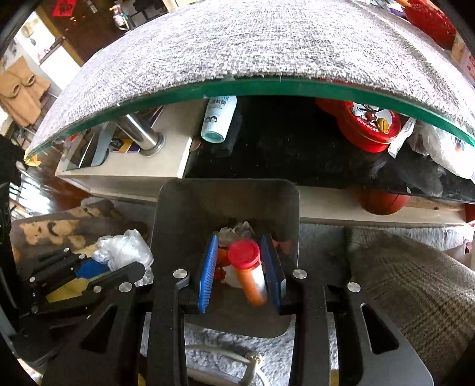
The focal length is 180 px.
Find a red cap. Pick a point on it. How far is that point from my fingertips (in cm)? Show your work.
Where the fingertips would meet: pixel (238, 245), depth ≈ 12.9 cm
Red cap: pixel (243, 252), depth ≈ 10.2 cm
Ahead = object depth − fingertip depth = 10.2 − 12.9 = -2.7 cm
Right of the fingertips ≈ 0.3 cm
Down from the fingertips ≈ -0.4 cm
Total distance = √(ahead² + right² + down²) = √((-2.7)² + 0.3² + (-0.4)²) = 2.7 cm
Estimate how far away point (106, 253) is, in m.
0.12
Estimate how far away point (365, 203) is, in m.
0.30
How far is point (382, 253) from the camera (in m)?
0.24
